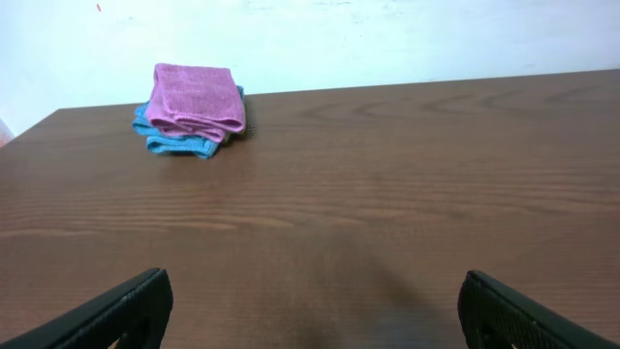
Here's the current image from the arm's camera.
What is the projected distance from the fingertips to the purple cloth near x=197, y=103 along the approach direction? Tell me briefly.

33.6 cm along the approach axis.

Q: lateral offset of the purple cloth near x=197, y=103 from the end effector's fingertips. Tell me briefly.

15.0 cm left, approximately.

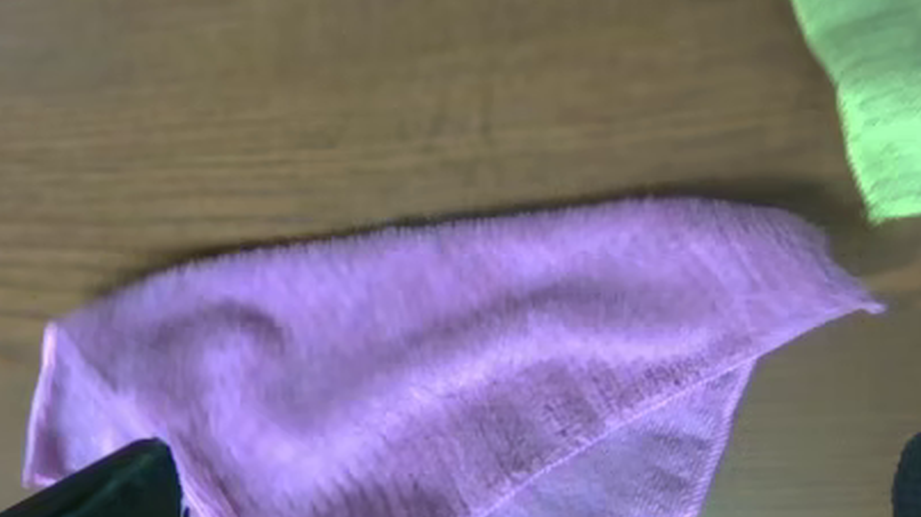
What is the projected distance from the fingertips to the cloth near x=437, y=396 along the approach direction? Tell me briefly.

19.1 cm along the approach axis.

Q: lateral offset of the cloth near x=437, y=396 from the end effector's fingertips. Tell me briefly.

4.0 cm left, approximately.

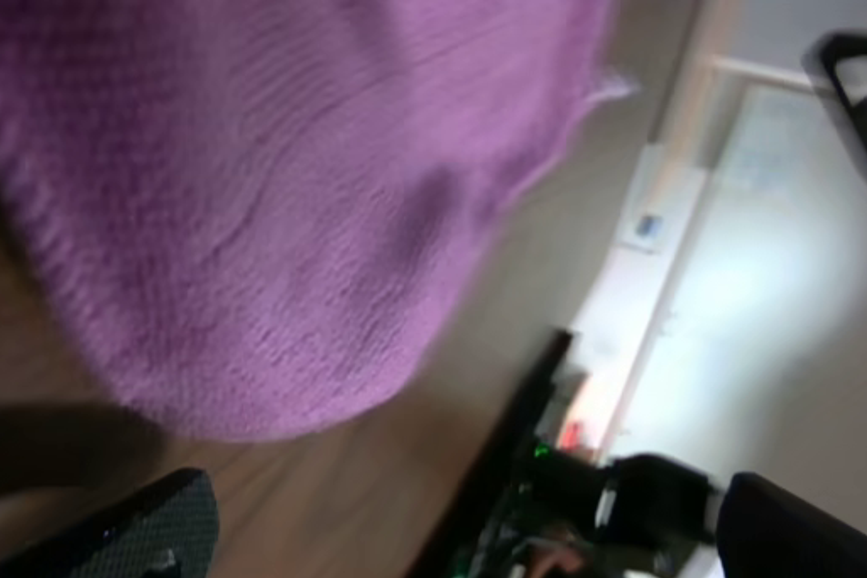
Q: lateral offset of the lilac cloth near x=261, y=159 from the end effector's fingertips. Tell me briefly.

2.6 cm left, approximately.

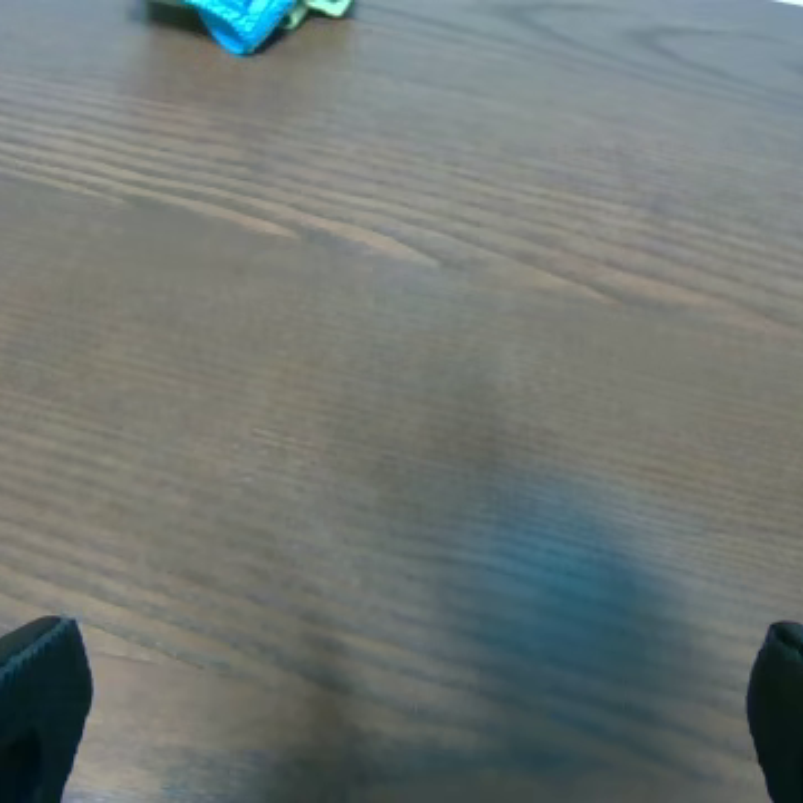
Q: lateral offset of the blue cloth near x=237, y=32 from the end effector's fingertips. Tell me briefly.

9.2 cm left, approximately.

